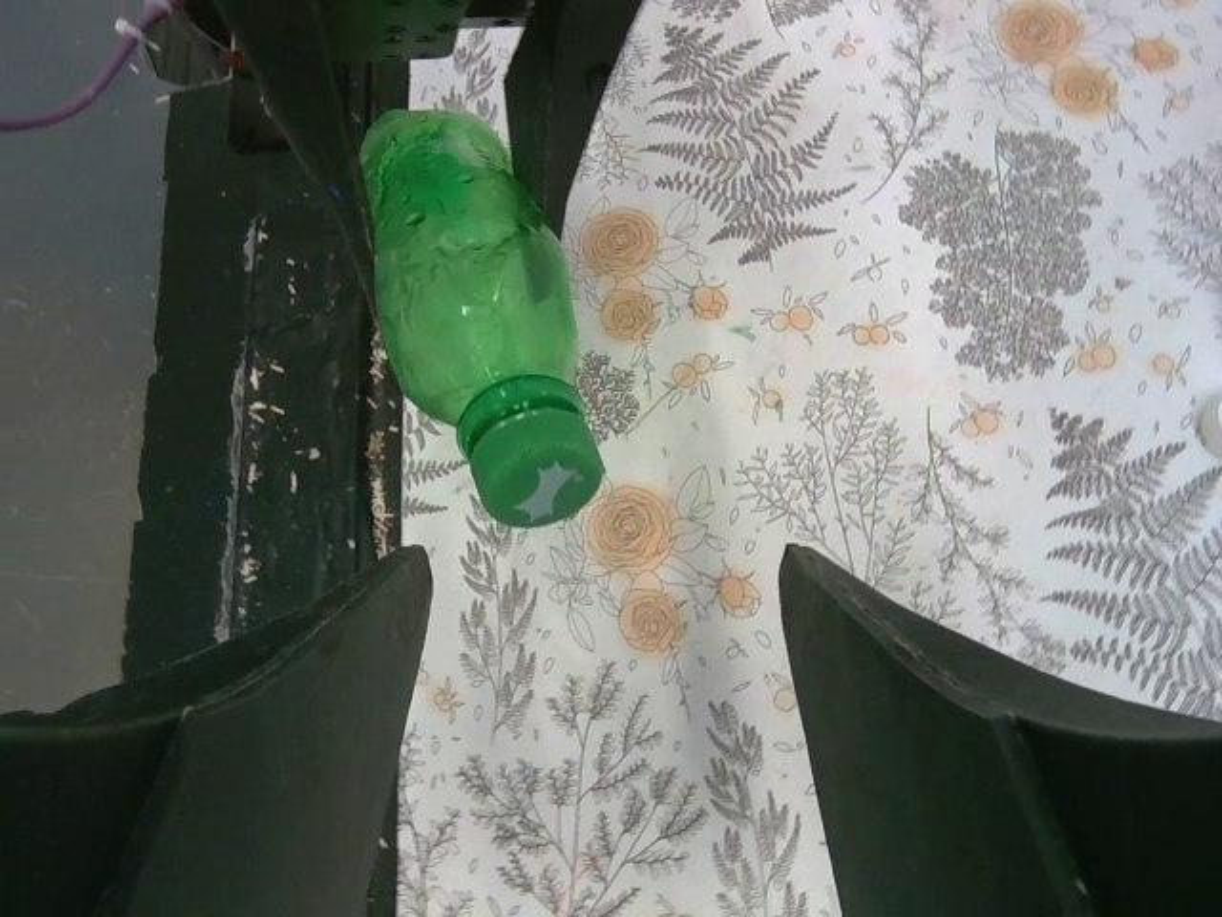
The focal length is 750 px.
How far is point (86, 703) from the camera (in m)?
0.075
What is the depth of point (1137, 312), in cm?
33.1
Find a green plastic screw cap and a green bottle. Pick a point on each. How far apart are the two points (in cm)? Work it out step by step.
Green plastic screw cap: at (531, 447), depth ≈ 16.4 cm
Green bottle: at (468, 258), depth ≈ 19.2 cm
Gap in the image plane ≈ 5.3 cm
Depth gap = 19.2 − 16.4 = 2.8 cm
Straight-line distance = √(gap in the image plane² + depth gap²) = √(5.3² + 2.8²) = 6.0 cm
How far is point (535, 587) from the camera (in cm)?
33.8
